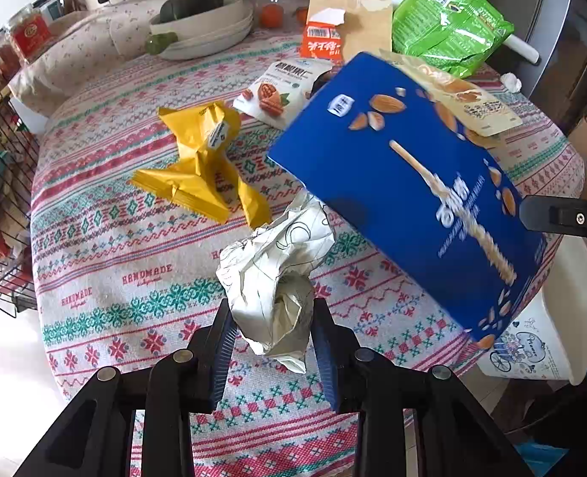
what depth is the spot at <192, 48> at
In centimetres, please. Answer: The depth is 26.7 centimetres.
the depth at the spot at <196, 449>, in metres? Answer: Looks like 0.111 metres.
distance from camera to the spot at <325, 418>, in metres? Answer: 0.124 metres from the camera.
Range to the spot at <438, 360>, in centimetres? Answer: About 13.9 centimetres.
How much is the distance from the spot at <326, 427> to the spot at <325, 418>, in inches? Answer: The distance is about 0.2 inches.
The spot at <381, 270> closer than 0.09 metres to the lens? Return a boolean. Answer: False
